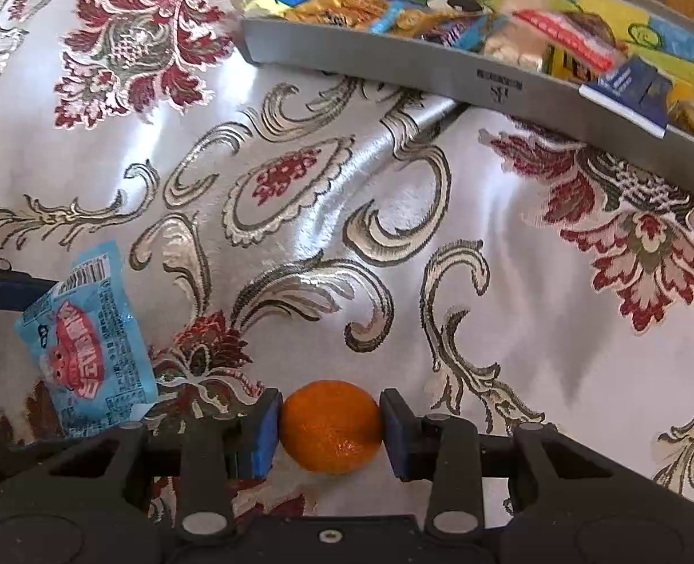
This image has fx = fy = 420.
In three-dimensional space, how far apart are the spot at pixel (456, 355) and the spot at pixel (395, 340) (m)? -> 0.029
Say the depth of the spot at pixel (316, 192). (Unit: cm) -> 19.5
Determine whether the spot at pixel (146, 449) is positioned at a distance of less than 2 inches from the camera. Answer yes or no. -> No
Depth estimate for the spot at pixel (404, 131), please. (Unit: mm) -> 214
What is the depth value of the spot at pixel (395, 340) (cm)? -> 19.2
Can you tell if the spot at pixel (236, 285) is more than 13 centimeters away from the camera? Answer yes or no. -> Yes
